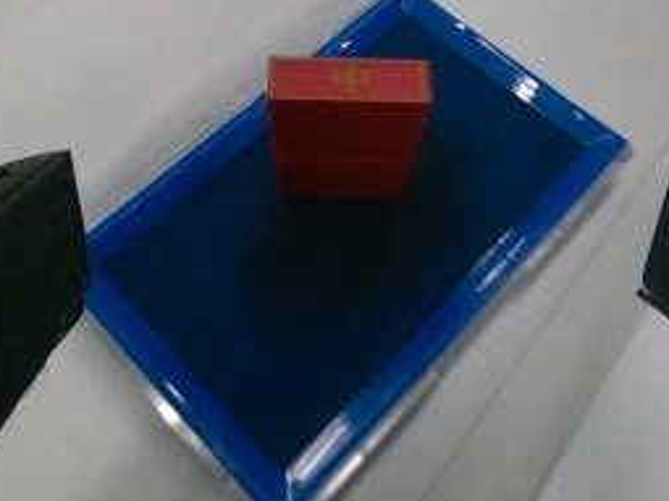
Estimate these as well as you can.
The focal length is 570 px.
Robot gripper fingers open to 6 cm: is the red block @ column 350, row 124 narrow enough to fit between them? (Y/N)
Y

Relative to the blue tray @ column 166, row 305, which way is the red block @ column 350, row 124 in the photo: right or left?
right

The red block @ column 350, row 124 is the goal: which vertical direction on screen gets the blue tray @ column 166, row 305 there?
up

